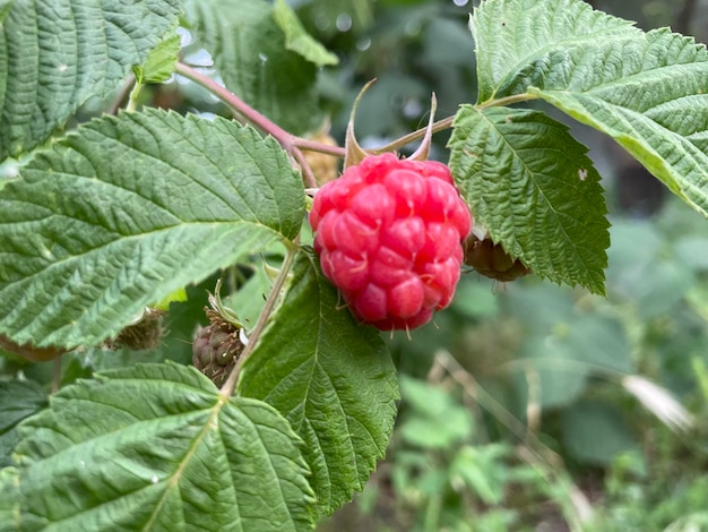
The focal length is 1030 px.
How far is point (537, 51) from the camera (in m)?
0.142
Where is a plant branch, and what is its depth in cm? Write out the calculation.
Location: (261, 320)
Edges: (225, 396), (296, 245)
Apparent size = sqrt((296 - 225)^2 + (396 - 245)^2) = 167 px
Physical size: about 2.0 cm
Depth = focal length * physical size / apparent size = 1030 * 2.0 / 167 = 12.3 cm
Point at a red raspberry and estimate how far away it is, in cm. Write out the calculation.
Location: (391, 239)
Edges: (380, 155), (403, 327)
Apparent size = sqrt((403 - 380)^2 + (327 - 155)^2) = 174 px
Physical size: about 2.0 cm
Depth = focal length * physical size / apparent size = 1030 * 2.0 / 174 = 11.8 cm
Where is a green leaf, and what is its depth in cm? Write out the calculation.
Location: (325, 383)
Edges: (300, 254), (350, 498)
Apparent size = sqrt((350 - 300)^2 + (498 - 254)^2) = 249 px
Physical size: about 3.1 cm
Depth = focal length * physical size / apparent size = 1030 * 3.1 / 249 = 12.8 cm
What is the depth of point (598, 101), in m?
0.136
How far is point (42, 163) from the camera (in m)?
0.118
